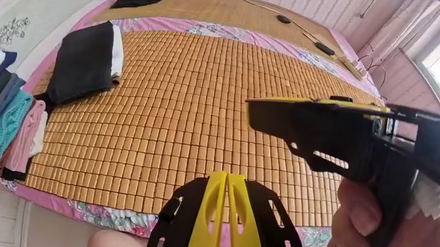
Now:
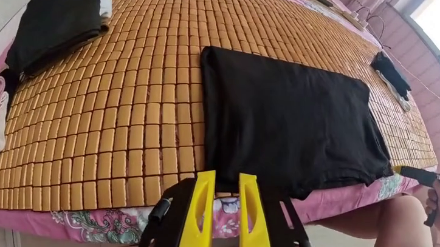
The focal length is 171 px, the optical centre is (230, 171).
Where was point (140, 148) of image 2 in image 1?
[121, 177]
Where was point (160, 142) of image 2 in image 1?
[132, 176]
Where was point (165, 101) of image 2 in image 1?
[140, 151]
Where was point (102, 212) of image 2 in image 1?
[95, 206]
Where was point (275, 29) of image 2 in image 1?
[244, 90]
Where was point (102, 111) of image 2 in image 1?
[105, 149]
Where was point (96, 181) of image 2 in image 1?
[95, 189]
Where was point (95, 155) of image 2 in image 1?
[97, 174]
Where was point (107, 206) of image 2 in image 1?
[98, 203]
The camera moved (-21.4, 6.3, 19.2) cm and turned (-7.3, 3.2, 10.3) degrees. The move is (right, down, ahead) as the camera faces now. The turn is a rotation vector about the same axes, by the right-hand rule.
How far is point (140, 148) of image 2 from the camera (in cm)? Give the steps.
In image 1: (121, 177)
Lens distortion: too large to triangulate
Depth by eye ≈ 27.2 cm
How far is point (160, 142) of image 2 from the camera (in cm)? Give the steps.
In image 1: (132, 176)
Lens distortion: too large to triangulate
Depth by eye ≈ 28.5 cm
